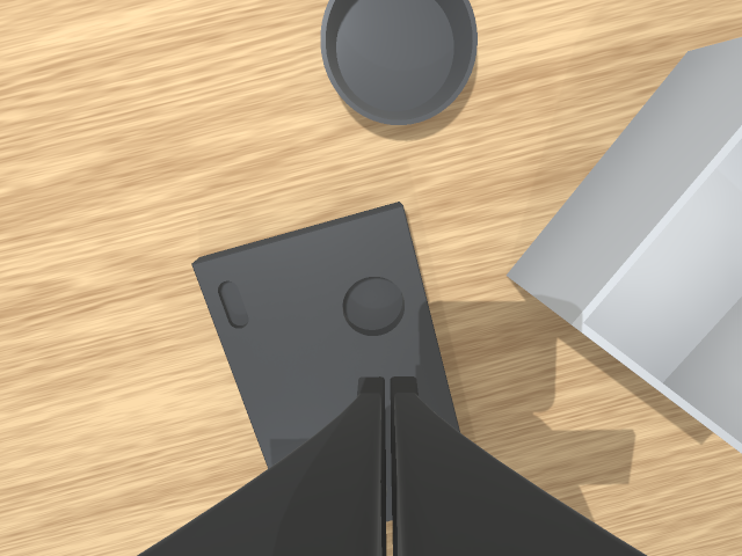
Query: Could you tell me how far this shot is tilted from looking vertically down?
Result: 15°
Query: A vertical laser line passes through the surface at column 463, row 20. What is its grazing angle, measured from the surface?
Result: 17°
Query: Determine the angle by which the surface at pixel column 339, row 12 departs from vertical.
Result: 18°
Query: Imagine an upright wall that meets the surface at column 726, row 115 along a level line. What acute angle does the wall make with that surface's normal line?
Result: 90°
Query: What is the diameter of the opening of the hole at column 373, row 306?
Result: 1.0 inches
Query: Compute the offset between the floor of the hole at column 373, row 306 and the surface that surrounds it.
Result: 0.3 inches
